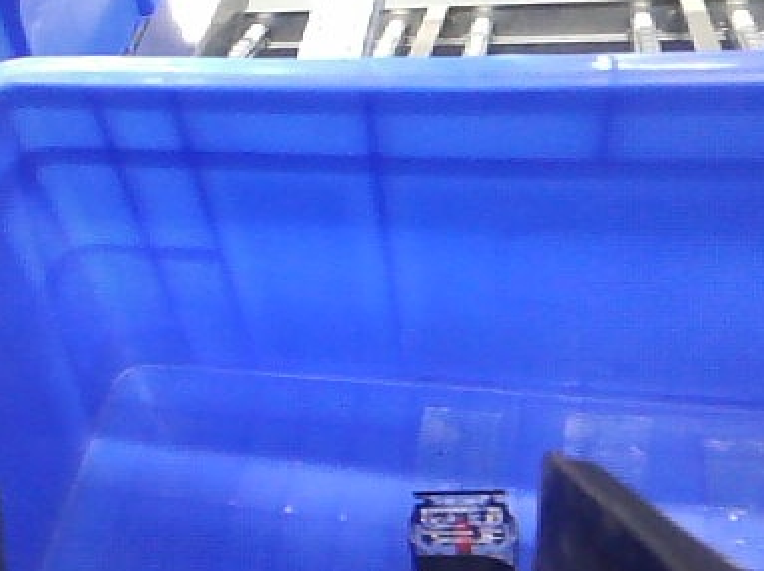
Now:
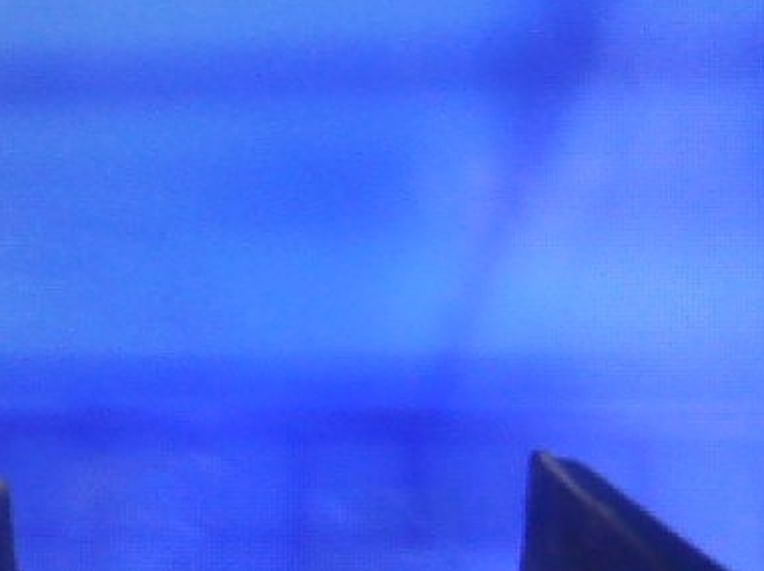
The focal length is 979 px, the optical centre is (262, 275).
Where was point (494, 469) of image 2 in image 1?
out of view
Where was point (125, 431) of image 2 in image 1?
[620, 383]
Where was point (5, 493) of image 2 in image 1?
on the gripper
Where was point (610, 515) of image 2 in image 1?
on the gripper
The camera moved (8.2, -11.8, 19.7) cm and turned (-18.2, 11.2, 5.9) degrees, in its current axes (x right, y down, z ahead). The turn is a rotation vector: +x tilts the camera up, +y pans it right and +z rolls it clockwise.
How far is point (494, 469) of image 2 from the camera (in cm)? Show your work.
Same point in image 1: out of view, so can't triangulate
Depth by eye: about 18.3 cm
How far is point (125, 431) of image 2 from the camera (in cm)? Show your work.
Same point in image 1: (620, 383)
Lens distortion: small
With the camera's turn undone = (620, 383) rotated by (18.2, -11.2, -5.9) degrees = (412, 44)
Disparity in y = 44 - 431 = -387 px
Pixels from centre = 44 - 275 = -231 px
Depth = (focal length * move down - pixels from centre * move ahead) / disparity = (979 * (-11.8) - (-231) * 19.7) / (-387) = (-11552.2 - (-4550.7)) / (-387) = -7001.5 / (-387) = 18.1 cm
